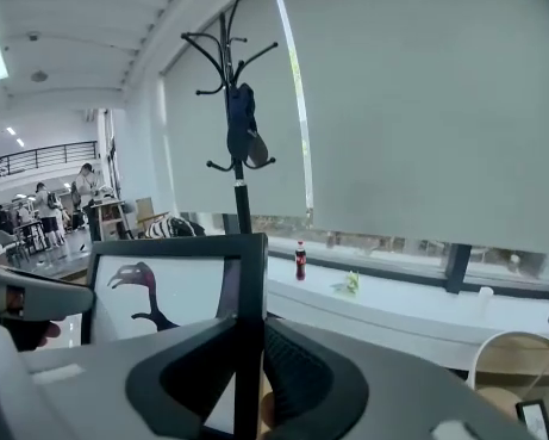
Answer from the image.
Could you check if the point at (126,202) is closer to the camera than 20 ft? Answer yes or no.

Yes

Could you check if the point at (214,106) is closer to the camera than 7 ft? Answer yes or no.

Yes

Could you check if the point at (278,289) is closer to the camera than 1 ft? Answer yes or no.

No

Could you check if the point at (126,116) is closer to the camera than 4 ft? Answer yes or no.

No

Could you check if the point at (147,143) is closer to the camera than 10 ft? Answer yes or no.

Yes

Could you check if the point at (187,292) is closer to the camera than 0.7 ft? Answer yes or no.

Yes

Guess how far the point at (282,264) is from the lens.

4.1 ft

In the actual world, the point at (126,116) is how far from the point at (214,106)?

6.9 ft

